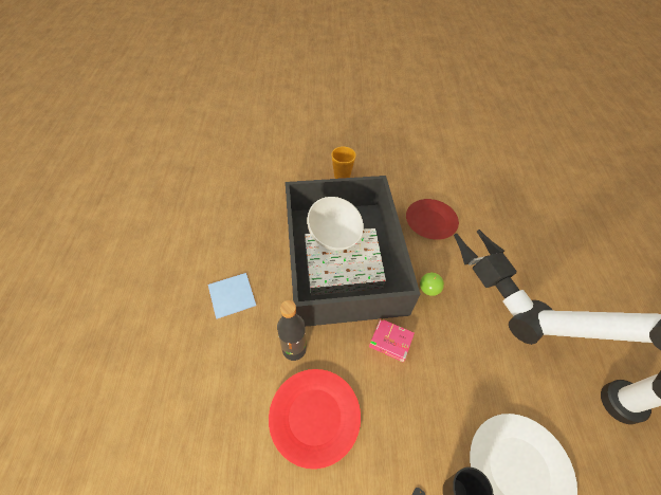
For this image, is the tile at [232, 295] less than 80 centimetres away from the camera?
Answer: No
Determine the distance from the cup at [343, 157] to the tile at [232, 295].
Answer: 58.4 centimetres
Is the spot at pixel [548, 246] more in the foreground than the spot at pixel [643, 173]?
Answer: Yes
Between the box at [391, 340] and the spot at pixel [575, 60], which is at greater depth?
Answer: The spot at pixel [575, 60]
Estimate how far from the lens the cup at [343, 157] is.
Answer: 124.3 centimetres
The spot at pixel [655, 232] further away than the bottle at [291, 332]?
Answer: Yes
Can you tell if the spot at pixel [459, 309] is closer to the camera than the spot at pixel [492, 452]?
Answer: No
